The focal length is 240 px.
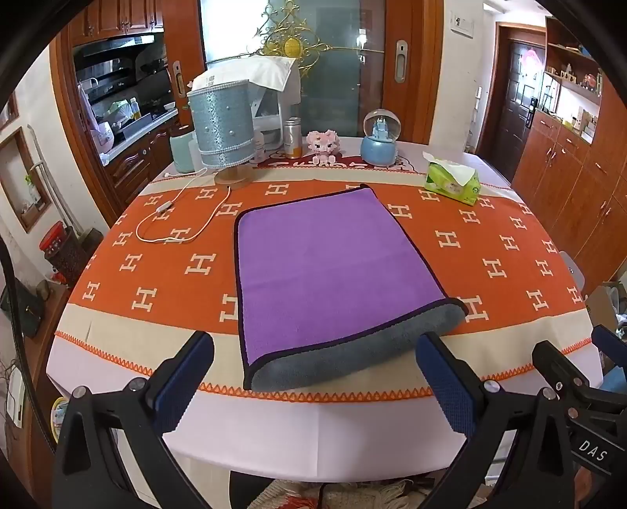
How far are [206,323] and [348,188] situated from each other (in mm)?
395

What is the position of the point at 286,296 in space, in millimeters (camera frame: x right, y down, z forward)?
(-35, 43, 326)

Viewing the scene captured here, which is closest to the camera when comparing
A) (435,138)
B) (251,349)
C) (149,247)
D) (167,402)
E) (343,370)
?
(167,402)

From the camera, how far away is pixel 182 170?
0.592 meters

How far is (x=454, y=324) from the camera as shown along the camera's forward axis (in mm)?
271

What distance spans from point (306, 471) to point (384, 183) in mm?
559

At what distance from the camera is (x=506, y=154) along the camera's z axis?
2074 mm

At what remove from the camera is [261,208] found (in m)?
0.453

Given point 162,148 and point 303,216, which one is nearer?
point 303,216

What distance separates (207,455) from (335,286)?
27.9 cm

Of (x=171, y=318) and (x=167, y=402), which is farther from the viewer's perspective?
(x=171, y=318)

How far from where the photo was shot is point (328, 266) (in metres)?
0.359

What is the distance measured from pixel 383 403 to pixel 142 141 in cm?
192.2

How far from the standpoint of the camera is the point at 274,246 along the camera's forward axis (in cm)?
38.7

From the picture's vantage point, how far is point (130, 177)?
118.9cm

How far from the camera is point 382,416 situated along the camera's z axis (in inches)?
8.74

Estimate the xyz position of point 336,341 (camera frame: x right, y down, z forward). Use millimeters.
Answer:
(28, 88, 268)
